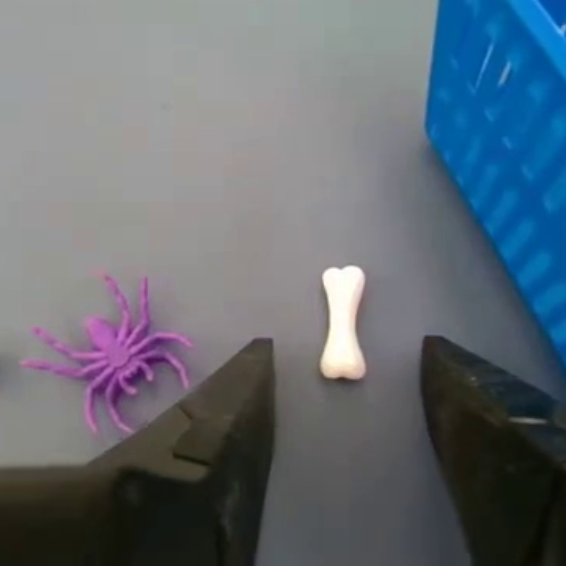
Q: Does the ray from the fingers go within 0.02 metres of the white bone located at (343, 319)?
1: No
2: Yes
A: 2: Yes
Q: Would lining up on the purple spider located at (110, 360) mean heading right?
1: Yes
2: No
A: 2: No
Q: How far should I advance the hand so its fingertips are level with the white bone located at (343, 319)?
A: 0.006 metres
